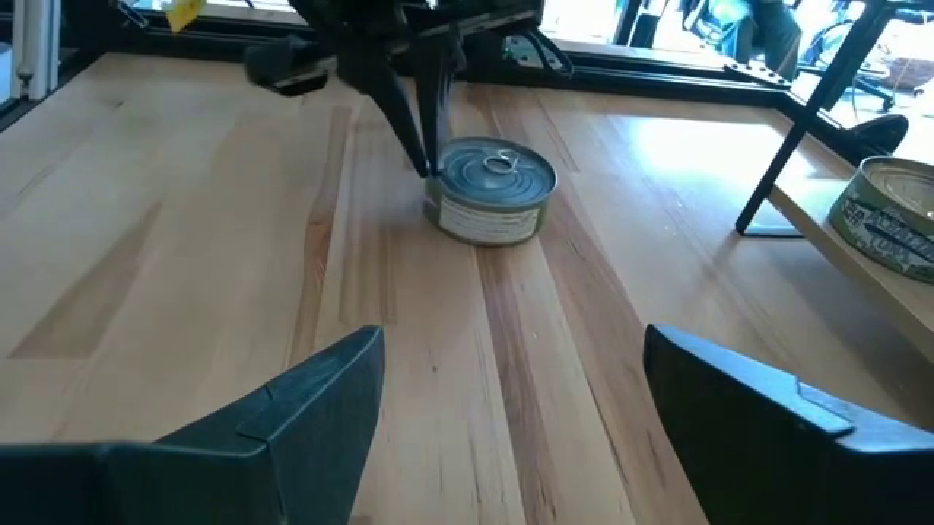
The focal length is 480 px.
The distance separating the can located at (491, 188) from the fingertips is 8 inches.
